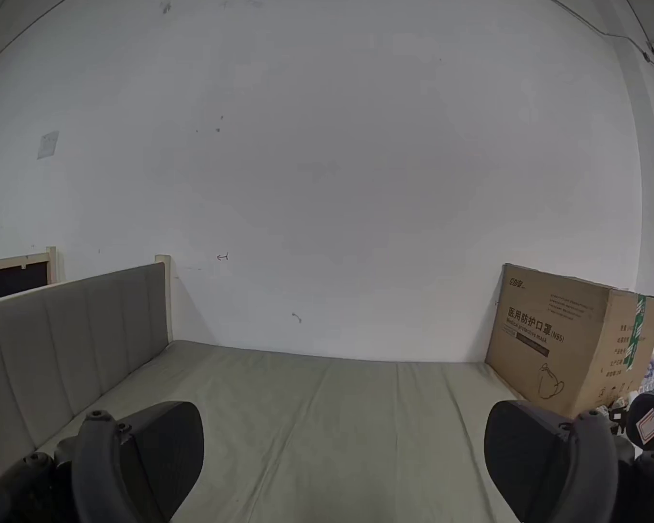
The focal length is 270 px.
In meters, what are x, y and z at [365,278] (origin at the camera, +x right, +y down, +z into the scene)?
(0.157, 0.070, 1.094)

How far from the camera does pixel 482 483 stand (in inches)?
16.22

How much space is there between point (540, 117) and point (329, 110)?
109.8cm

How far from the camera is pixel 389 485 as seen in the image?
44.3 cm

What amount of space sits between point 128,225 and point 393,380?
1.347 meters

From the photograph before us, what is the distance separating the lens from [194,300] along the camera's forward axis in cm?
110.2

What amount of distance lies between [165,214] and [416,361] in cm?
129.2

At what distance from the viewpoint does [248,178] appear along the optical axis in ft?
3.460

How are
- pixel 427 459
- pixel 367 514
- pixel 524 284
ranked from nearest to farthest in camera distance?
pixel 367 514
pixel 427 459
pixel 524 284

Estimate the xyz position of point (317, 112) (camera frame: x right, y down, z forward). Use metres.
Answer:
(-0.044, -0.618, 1.027)

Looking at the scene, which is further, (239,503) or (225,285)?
(225,285)

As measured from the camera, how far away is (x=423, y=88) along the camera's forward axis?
39.81 inches

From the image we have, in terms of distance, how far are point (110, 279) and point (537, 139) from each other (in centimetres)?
189.2

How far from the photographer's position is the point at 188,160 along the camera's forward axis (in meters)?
1.043

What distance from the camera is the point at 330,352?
1.122m

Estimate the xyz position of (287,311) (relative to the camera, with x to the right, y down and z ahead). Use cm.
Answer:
(-16.4, 20.7, 110.7)

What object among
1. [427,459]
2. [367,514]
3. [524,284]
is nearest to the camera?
[367,514]

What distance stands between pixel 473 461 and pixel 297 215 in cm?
101.6

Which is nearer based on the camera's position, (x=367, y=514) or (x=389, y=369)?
(x=367, y=514)

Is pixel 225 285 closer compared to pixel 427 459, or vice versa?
pixel 427 459

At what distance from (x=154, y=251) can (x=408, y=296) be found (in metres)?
1.136

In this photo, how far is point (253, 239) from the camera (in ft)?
3.542

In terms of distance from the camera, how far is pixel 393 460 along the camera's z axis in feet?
1.718
